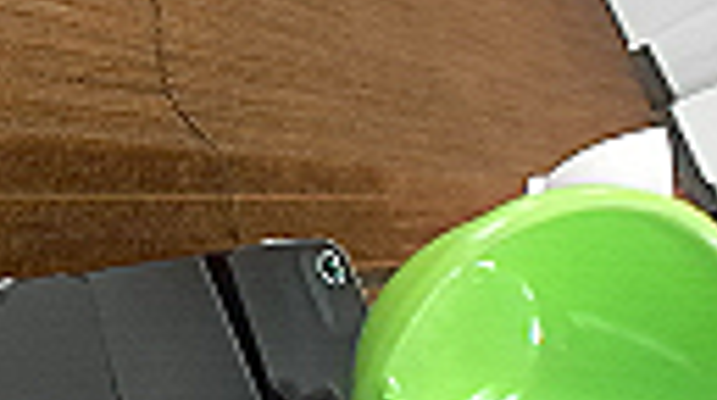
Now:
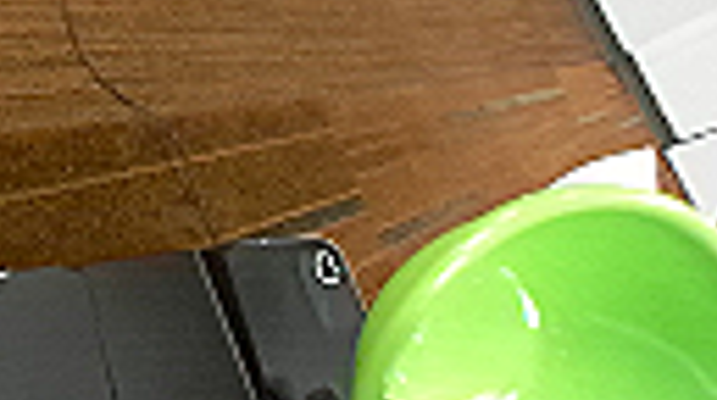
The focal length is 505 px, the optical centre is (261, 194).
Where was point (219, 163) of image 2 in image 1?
[270, 206]
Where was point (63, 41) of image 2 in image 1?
[153, 72]
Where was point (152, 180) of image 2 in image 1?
[206, 208]
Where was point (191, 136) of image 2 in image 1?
[249, 176]
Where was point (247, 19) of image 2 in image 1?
[320, 82]
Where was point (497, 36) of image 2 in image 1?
[567, 142]
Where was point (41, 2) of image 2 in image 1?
[141, 37]
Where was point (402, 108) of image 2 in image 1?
[460, 192]
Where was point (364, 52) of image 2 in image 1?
[428, 133]
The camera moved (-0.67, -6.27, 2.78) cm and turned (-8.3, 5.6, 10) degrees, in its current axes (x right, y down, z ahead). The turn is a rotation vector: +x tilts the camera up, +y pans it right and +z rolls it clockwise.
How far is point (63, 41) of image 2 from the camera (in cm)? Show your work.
Match in image 1: (153, 72)
Lens distortion: small
Corrected for the turn = (153, 72) rotated by (8.3, -5.6, -10) degrees = (66, 14)
Parallax in y = 14 - 41 = -27 px
Pixels from centre = 14 - 194 = -180 px
Depth = (focal length * move down - pixels from centre * move ahead) / parallax = (505 * (-6.27) - (-180) * 2.78) / (-27) = (-3166.35 - (-500.4)) / (-27) = -2665.95 / (-27) = 98.7 cm
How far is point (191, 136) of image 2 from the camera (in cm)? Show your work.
Match in image 1: (249, 176)
Lens distortion: small
Corrected for the turn = (249, 176) rotated by (8.3, -5.6, -10) degrees = (189, 109)
Parallax in y = 109 - 136 = -27 px
Pixels from centre = 109 - 194 = -85 px
Depth = (focal length * move down - pixels from centre * move ahead) / parallax = (505 * (-6.27) - (-85) * 2.78) / (-27) = (-3166.35 - (-236.3)) / (-27) = -2930.05 / (-27) = 108.5 cm
